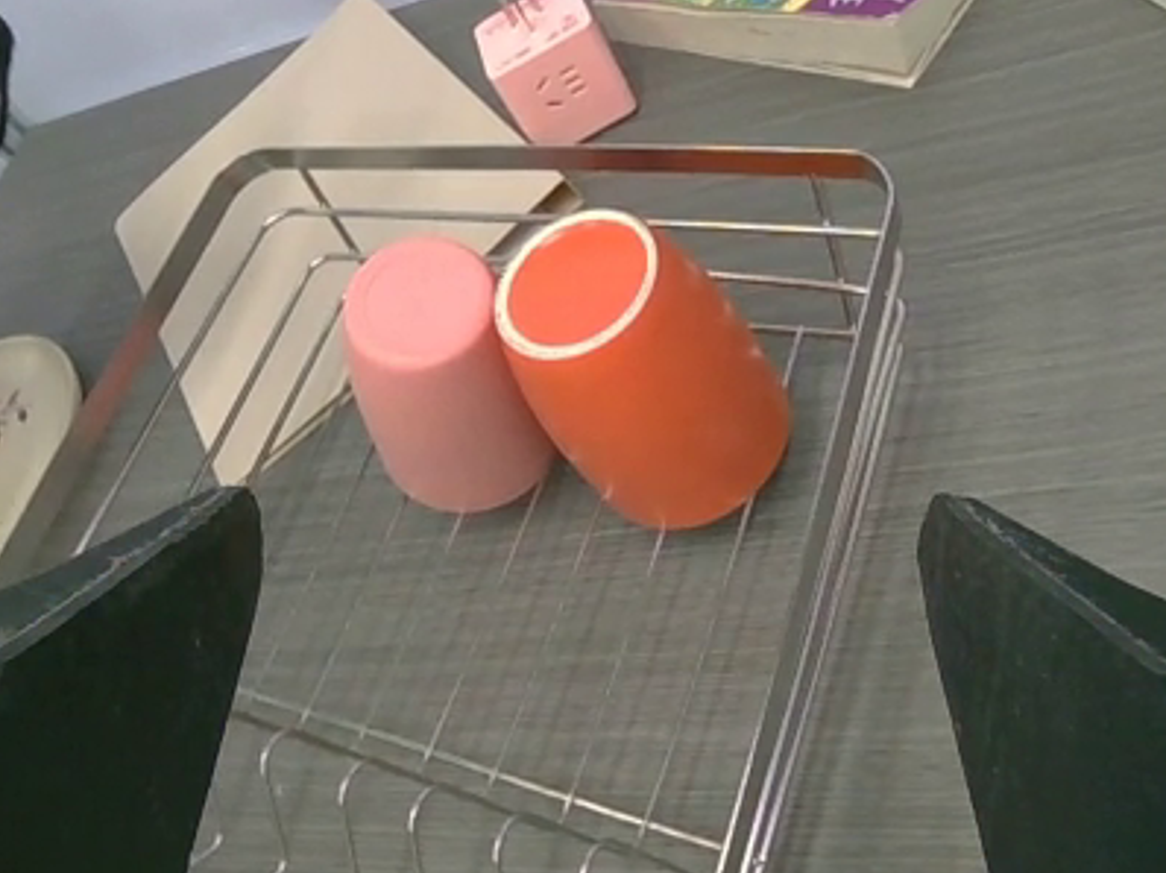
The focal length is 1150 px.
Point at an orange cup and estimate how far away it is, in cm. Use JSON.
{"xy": [648, 382], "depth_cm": 36.1}
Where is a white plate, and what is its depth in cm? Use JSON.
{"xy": [4, 402], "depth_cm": 70.5}
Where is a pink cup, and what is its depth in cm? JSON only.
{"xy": [461, 440], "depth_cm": 41.8}
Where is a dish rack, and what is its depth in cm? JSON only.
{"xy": [520, 725], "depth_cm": 43.4}
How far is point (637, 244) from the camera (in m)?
0.361
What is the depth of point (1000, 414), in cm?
42.1
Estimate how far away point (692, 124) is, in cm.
58.4
